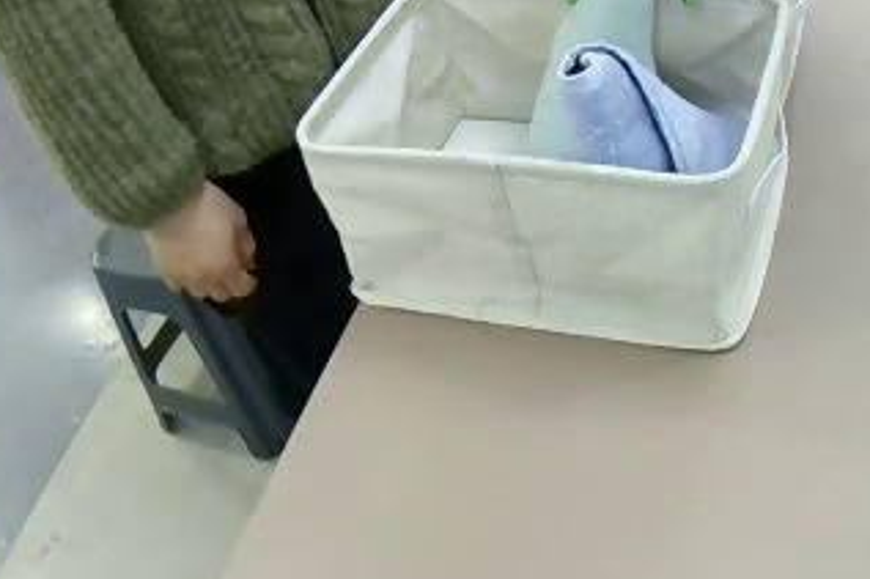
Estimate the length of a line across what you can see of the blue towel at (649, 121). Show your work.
Actual span ≈ 5.5 cm
Edges: (643, 170), (655, 74)
Span in the image = √((655 - 643)² + (170 - 74)²) = 97 px
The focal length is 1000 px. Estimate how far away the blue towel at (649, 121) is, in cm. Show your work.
Depth = focal length · actual span / span in the image = 1000 · 5.5 / 97 = 56.7 cm
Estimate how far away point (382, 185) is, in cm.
58.0
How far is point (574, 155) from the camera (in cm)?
59.0
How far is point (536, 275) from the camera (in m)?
0.608
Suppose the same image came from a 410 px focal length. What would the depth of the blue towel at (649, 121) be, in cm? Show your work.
Depth = focal length · actual span / span in the image = 410 · 5.5 / 97 = 23.2 cm
